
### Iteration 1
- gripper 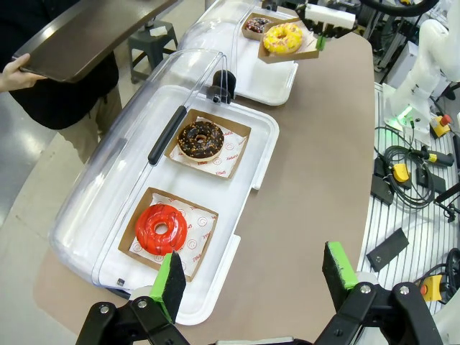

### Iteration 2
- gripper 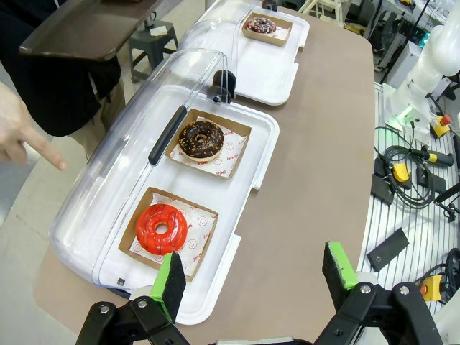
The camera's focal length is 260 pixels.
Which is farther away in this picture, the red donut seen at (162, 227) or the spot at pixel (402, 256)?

The spot at pixel (402, 256)

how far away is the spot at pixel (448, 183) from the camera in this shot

~70.2 centimetres

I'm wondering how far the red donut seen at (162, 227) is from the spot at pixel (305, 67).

~65.2 centimetres

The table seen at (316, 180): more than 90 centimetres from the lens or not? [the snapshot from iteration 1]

No

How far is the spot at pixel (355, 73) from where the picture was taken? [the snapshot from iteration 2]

~81.2 centimetres

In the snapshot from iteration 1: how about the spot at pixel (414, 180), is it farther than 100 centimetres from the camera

No

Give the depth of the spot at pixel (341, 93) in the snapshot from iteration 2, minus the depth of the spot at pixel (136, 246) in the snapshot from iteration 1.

30.5 centimetres

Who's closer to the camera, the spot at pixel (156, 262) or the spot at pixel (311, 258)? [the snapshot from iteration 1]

The spot at pixel (156, 262)

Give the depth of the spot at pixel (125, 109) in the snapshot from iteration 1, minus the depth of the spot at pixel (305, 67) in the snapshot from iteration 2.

-20.5 centimetres

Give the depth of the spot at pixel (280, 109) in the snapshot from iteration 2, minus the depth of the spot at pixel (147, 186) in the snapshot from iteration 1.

16.5 centimetres

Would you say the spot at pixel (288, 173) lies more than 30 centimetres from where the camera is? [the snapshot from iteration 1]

Yes

